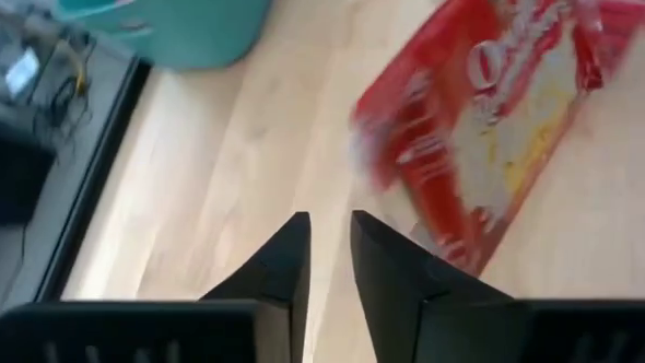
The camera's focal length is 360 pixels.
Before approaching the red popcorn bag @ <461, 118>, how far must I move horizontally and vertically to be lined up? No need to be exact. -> Roughly 6cm right and 3cm up.
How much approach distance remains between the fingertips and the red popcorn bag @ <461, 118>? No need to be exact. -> Roughly 4cm ahead of the tips.
